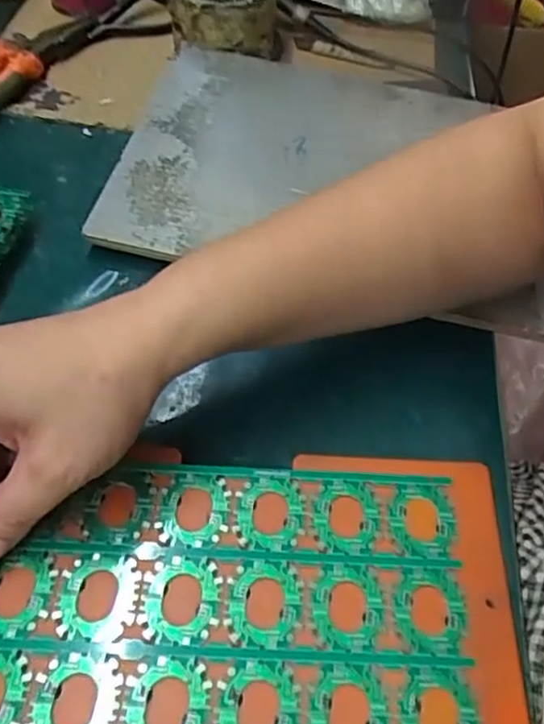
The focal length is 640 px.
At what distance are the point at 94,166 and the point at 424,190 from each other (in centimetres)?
25.9

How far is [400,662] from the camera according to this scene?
0.835 ft

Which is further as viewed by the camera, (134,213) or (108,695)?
(134,213)

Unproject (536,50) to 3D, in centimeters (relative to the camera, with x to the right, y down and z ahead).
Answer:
(51.1, -60.3, 121.4)

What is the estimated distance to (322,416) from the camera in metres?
0.343

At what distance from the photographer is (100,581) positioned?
27.2 centimetres

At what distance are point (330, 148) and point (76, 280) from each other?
192mm

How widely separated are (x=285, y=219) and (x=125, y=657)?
19.2 cm

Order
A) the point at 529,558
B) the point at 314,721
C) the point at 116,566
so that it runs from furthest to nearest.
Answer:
the point at 529,558 > the point at 116,566 > the point at 314,721

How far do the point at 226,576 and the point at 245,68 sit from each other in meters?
0.376

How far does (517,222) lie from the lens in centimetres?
31.0

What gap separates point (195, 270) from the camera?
0.276 m

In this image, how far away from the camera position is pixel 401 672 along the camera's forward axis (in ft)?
0.828

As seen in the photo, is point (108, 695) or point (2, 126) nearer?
point (108, 695)

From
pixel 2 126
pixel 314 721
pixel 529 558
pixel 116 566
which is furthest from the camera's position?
pixel 2 126

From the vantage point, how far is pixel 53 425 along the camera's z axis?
9.58 inches

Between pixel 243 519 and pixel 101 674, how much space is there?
81 millimetres

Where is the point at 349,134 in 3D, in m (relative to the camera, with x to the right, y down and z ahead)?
(0.055, -0.160, 0.450)

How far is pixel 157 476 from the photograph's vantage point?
30.1cm

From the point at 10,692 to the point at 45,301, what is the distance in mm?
213

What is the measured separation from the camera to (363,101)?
1.526 ft

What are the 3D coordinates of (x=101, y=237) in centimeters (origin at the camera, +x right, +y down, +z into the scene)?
(-10.3, -7.6, 39.6)

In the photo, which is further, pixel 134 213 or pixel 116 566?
pixel 134 213
